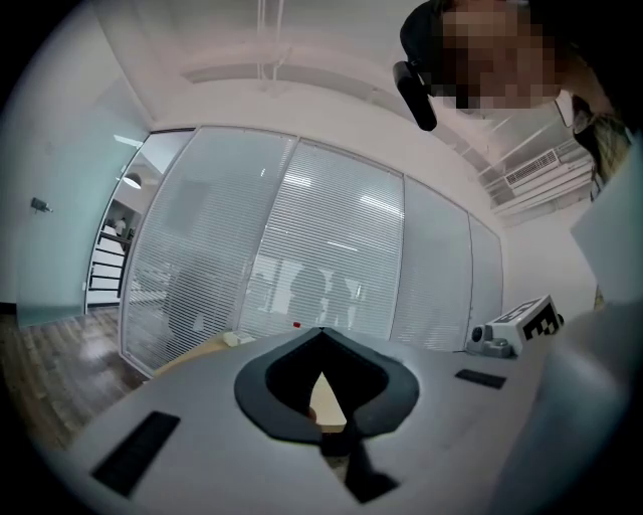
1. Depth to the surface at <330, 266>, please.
40 in
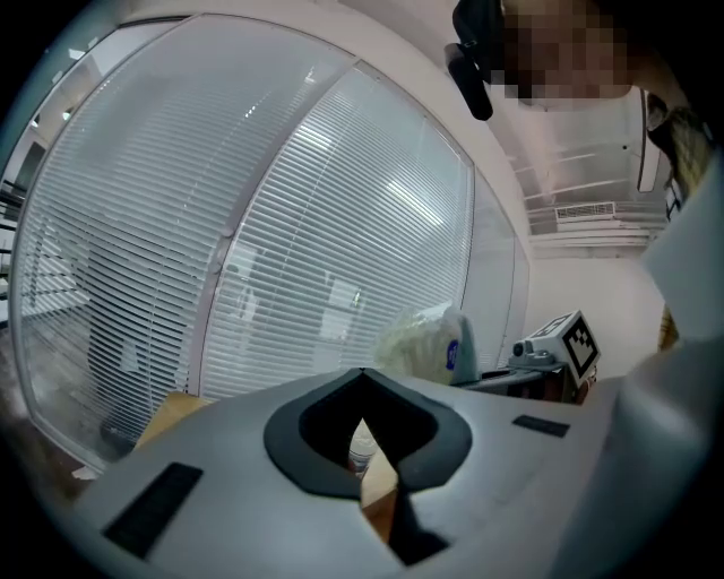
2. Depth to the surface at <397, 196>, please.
25 in
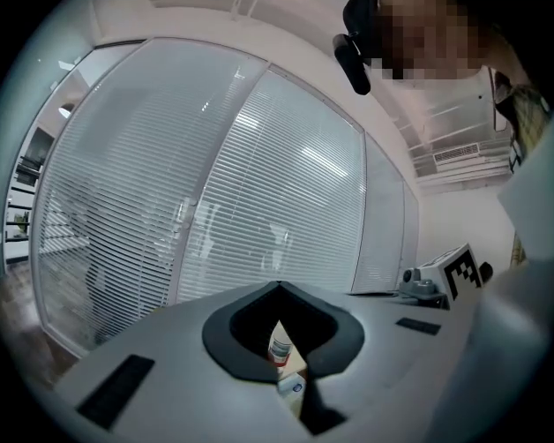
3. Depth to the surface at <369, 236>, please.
36 in
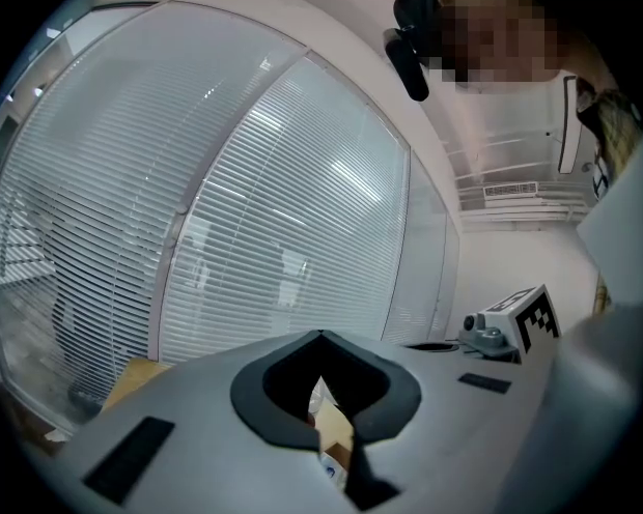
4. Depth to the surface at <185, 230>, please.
14 in
